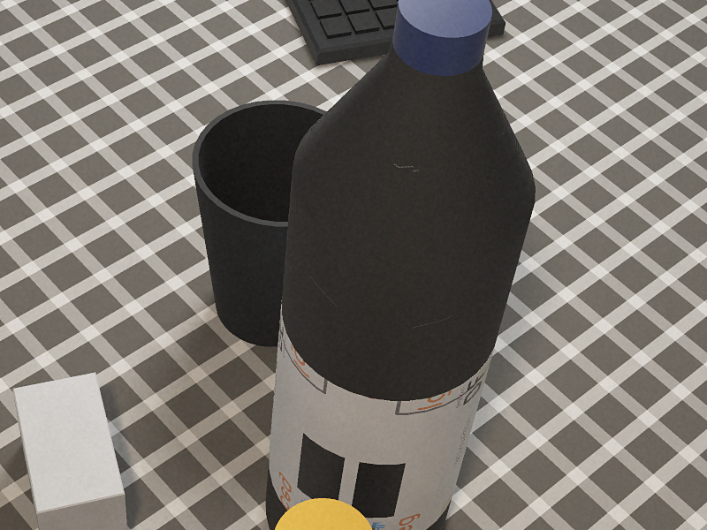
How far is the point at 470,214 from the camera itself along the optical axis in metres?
0.464

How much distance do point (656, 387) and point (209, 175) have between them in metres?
0.263

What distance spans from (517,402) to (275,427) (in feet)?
0.559

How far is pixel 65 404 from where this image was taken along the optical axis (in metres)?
0.638

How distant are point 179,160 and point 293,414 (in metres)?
0.285

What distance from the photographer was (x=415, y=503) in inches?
23.34

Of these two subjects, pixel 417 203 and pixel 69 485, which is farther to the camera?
pixel 69 485

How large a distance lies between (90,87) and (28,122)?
0.047 metres

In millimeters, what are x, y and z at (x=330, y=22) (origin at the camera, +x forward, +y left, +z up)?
(878, 14, 155)

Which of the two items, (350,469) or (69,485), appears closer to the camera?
(350,469)

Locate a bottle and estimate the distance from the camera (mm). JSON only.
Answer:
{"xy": [397, 276], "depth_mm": 470}

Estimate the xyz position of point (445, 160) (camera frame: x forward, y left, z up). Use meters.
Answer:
(0.453, -0.030, 0.034)

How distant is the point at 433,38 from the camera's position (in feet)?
1.401

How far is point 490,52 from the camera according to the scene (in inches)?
35.41

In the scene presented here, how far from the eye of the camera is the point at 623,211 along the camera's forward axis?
817mm

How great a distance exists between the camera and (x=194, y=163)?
65.8cm

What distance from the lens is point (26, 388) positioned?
64.2 cm

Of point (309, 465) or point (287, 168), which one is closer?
point (309, 465)
